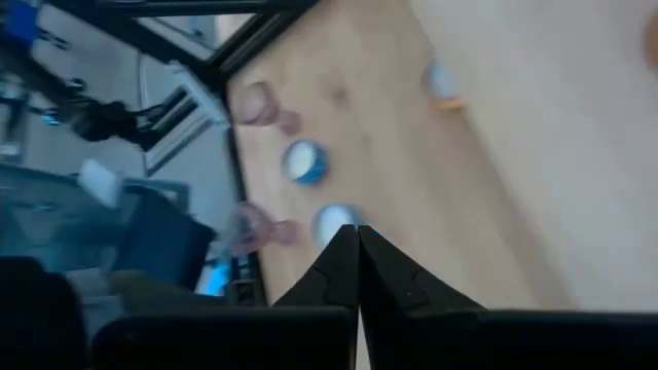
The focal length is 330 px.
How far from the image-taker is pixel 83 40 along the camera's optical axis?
12.741 ft

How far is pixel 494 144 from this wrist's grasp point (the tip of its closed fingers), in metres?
0.159

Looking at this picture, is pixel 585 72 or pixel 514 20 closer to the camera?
pixel 585 72

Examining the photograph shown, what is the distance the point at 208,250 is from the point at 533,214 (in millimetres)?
1142

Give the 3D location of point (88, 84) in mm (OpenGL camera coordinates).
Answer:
(-2538, 1053, -3522)

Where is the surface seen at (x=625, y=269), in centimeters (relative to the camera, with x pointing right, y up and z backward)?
(15.6, -4.5, -17.3)

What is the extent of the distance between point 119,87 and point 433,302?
365.5cm

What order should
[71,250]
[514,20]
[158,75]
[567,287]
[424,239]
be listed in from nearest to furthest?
[567,287] < [514,20] < [424,239] < [71,250] < [158,75]

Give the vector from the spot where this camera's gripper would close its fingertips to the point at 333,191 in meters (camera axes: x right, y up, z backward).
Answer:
(-0.002, 0.008, -0.358)

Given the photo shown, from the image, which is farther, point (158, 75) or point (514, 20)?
point (158, 75)

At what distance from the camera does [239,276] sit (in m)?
0.488

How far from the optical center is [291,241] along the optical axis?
1.611 ft

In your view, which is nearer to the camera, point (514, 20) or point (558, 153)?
point (558, 153)

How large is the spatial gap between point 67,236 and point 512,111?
1.486 metres

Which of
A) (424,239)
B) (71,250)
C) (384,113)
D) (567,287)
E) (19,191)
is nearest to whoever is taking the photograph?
(567,287)

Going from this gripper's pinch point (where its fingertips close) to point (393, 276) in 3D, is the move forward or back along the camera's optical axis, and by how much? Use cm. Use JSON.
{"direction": "back", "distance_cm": 3.8}

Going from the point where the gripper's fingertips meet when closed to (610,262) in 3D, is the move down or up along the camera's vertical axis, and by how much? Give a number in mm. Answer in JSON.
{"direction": "down", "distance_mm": 24}

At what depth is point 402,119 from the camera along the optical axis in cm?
42.9

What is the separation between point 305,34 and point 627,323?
23.65 inches

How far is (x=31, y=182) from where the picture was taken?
104.8 cm

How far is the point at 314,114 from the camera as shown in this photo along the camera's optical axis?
51.9 centimetres

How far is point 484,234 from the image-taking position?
1.140ft

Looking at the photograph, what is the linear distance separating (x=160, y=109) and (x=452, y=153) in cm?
65.5

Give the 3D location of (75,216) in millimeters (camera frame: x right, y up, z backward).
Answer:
(-923, -120, -1214)

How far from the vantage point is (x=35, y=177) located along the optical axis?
1.051 m

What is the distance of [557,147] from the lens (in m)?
0.202

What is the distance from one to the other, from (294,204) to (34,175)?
1.036 meters
